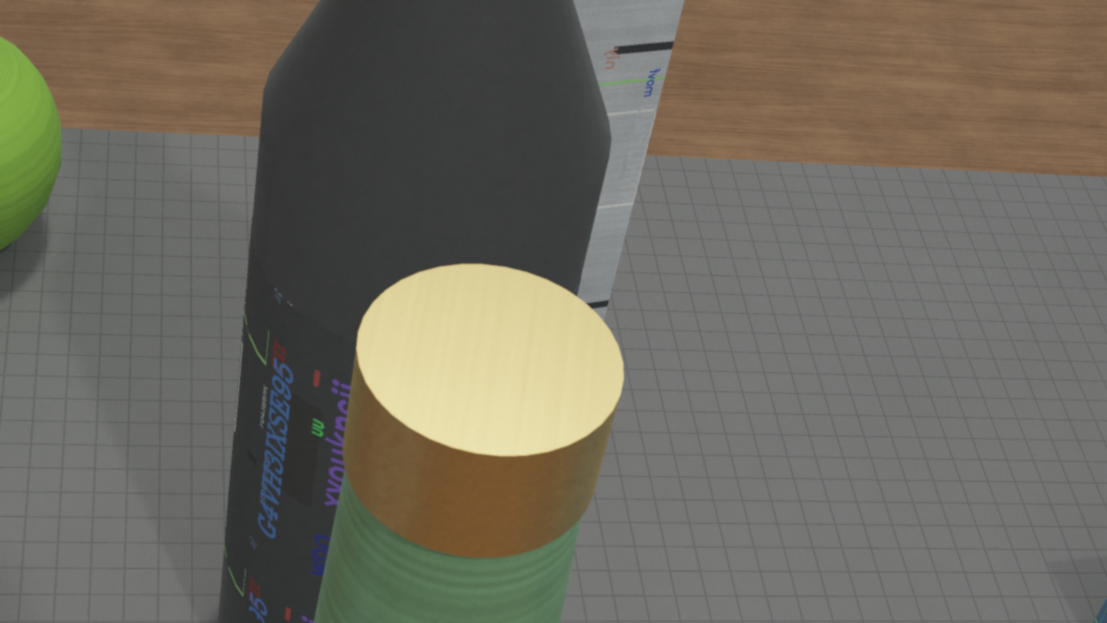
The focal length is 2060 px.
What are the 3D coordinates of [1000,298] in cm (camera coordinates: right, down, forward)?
(15.7, -0.4, 72.5)

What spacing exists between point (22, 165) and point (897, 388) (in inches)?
11.39

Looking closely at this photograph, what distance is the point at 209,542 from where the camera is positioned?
0.588m

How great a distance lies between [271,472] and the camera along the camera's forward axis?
48.5 cm

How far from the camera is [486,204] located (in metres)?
0.419

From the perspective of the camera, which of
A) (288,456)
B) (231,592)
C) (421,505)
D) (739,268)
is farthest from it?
(739,268)

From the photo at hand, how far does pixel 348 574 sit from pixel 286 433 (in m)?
0.232

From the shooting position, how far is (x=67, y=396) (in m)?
0.620

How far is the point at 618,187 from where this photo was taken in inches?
23.55

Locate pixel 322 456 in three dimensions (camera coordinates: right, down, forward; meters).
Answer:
(-0.053, 0.033, 0.470)

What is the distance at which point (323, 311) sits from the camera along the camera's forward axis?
44.1 cm

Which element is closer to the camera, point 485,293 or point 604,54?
point 485,293

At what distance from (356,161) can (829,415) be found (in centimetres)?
29.0

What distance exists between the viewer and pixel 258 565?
0.510m

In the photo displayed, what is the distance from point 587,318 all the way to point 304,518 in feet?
0.859

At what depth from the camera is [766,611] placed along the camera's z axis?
0.604 m

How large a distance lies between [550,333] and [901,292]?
50.0 centimetres

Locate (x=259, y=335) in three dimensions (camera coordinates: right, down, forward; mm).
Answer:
(-66, 5, 465)

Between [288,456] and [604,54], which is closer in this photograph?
[288,456]

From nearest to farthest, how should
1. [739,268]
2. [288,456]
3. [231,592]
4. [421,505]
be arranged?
1. [421,505]
2. [288,456]
3. [231,592]
4. [739,268]

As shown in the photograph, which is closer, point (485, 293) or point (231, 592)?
point (485, 293)

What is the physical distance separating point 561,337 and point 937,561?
1.374 ft

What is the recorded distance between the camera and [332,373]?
45.1cm
